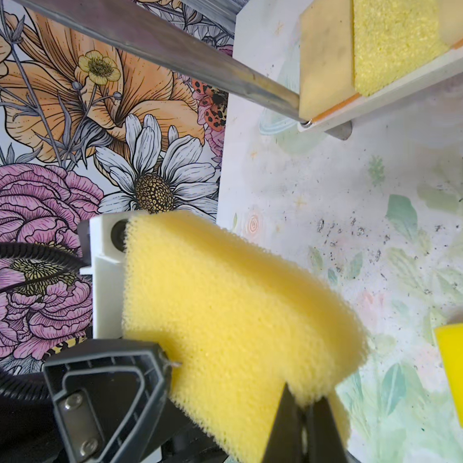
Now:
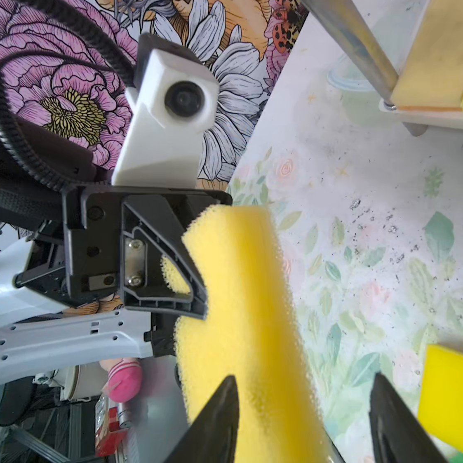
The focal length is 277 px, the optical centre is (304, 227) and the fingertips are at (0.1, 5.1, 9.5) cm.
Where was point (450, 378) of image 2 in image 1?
out of view
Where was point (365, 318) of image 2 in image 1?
[371, 332]
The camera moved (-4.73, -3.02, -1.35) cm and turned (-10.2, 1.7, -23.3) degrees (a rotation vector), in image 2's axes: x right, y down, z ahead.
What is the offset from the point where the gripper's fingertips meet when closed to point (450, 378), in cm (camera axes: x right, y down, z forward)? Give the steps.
In image 1: out of view, so can't triangulate
Depth ~ 24.6 cm
Right of the camera ~ 13.1 cm
Down from the camera ~ 12.5 cm
From the fingertips = (right, down, depth) - fingertips = (13.1, 12.5, 24.6) - (0.1, 5.1, 9.5) = (13.0, 7.4, 15.1) cm
Would closing now pinch that exact spot? no
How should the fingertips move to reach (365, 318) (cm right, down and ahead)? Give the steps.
In image 1: (371, 332)
Lens distortion: small, but non-square pixels can throw off triangulation
Depth ~ 34.4 cm
Right of the camera ~ 7.6 cm
Down from the camera ~ 10.5 cm
From the fingertips = (right, down, depth) - fingertips = (7.6, 10.5, 34.4) - (0.1, 5.1, 9.5) = (7.5, 5.4, 24.9) cm
Would closing now pinch that exact spot? no
